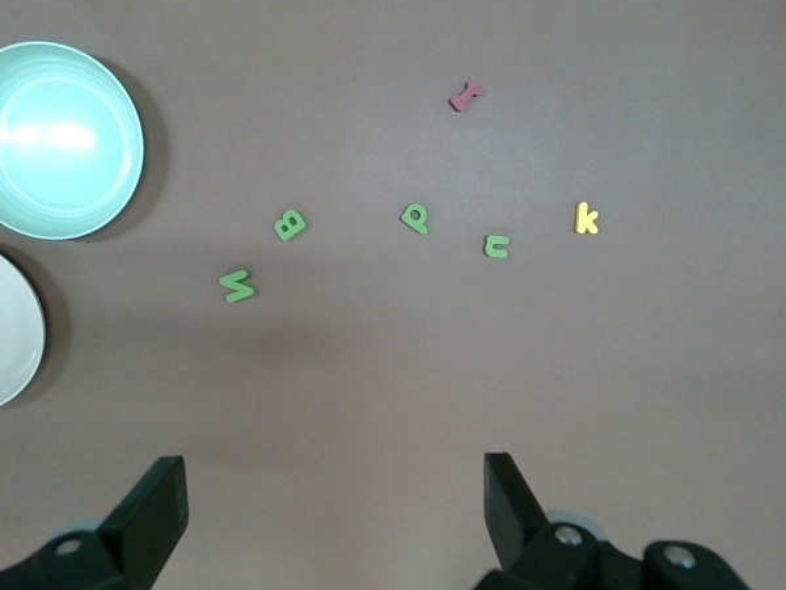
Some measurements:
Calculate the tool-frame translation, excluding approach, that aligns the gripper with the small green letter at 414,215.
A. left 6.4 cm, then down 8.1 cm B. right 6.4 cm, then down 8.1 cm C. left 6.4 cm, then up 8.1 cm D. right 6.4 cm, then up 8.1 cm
D
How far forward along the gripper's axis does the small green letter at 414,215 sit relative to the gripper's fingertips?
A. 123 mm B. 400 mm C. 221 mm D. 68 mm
B
